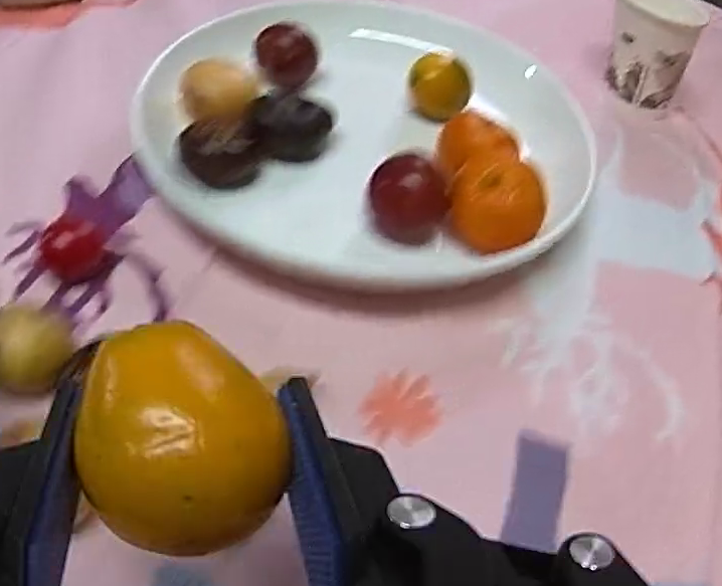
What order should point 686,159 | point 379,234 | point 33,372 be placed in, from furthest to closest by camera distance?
point 686,159, point 379,234, point 33,372

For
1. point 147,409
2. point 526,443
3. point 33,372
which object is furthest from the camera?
point 526,443

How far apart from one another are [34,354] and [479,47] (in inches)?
13.11

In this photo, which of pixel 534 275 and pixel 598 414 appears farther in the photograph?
pixel 534 275

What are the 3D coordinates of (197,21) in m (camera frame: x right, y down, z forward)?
(-0.114, -0.203, 0.417)

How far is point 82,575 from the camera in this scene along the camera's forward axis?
18.5 centimetres

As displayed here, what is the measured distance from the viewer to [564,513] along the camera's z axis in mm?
224

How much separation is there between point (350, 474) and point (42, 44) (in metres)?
0.432

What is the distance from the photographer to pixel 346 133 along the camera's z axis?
1.139 ft

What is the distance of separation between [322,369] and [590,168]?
6.96 inches

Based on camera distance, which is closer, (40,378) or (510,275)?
(40,378)

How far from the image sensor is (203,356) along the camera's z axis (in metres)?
0.102

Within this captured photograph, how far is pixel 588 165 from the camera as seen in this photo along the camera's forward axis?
1.021ft

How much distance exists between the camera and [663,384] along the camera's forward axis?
0.862 feet

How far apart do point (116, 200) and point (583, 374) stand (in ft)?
0.803

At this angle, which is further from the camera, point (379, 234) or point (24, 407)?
point (379, 234)

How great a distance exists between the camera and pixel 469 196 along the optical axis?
0.897ft

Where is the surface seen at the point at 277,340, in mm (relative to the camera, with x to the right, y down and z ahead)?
(-35, 20, 259)

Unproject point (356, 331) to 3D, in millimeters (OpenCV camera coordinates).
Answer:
(-2, 16, 267)

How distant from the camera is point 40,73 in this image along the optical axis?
1.188 feet

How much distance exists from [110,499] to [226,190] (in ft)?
0.760

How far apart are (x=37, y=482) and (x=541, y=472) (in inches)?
7.95

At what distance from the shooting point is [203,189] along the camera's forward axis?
0.976ft
